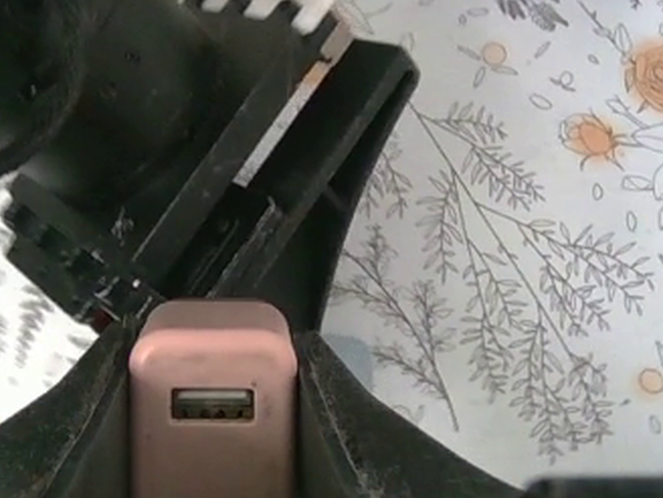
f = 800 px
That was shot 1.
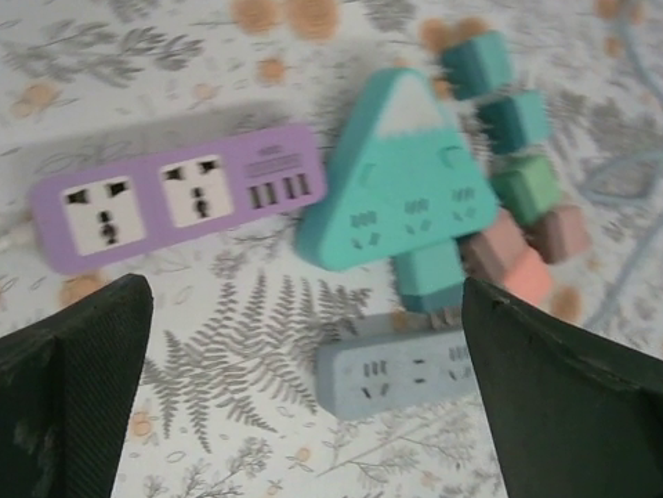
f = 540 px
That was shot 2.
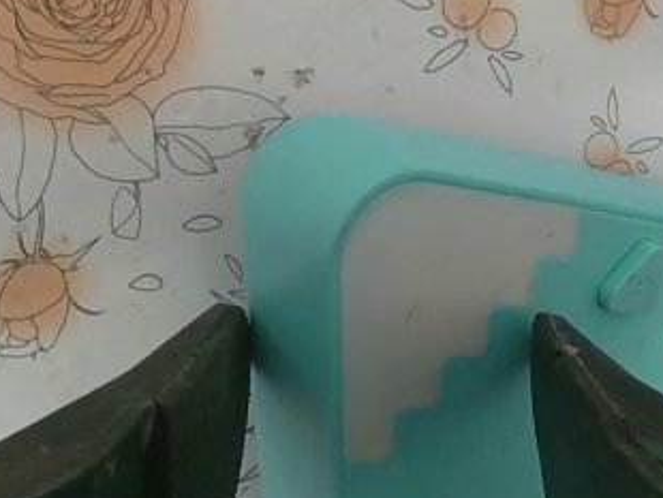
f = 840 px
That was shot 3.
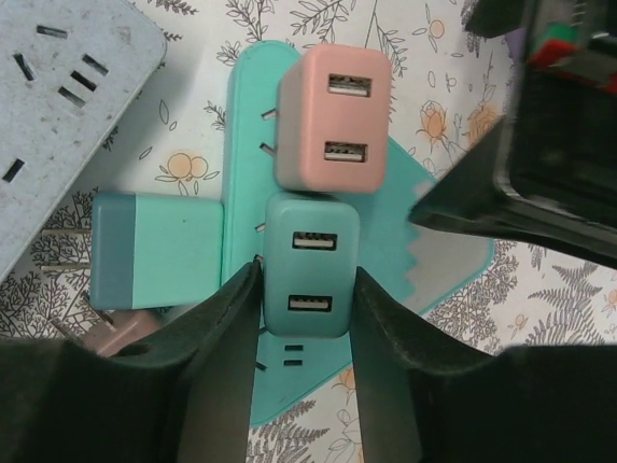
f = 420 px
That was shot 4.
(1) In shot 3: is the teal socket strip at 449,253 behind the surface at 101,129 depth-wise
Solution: no
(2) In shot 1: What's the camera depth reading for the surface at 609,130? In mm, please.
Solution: roughly 313 millimeters
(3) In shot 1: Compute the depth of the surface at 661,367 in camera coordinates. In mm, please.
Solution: roughly 292 millimeters
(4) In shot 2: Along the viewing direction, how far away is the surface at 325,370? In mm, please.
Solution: roughly 346 millimeters
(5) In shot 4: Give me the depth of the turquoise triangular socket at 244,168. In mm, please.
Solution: roughly 153 millimeters
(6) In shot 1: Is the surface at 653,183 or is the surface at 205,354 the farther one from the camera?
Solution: the surface at 653,183
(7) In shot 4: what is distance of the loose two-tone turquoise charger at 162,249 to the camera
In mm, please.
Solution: roughly 151 millimeters
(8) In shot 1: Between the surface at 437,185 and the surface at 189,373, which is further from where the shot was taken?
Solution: the surface at 437,185
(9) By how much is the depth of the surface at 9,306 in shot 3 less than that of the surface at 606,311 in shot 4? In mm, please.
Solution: 161 millimeters
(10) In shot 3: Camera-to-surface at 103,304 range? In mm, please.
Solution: roughly 163 millimeters
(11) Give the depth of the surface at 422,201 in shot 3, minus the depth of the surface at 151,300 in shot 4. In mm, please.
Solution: -28 millimeters
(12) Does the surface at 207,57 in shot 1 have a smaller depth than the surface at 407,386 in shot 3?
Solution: no
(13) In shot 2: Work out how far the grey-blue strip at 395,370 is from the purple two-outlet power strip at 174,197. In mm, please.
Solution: roughly 180 millimeters
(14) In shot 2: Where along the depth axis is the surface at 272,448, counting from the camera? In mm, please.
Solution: roughly 345 millimeters
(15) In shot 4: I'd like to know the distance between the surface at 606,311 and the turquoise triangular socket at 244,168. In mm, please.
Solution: roughly 309 millimeters
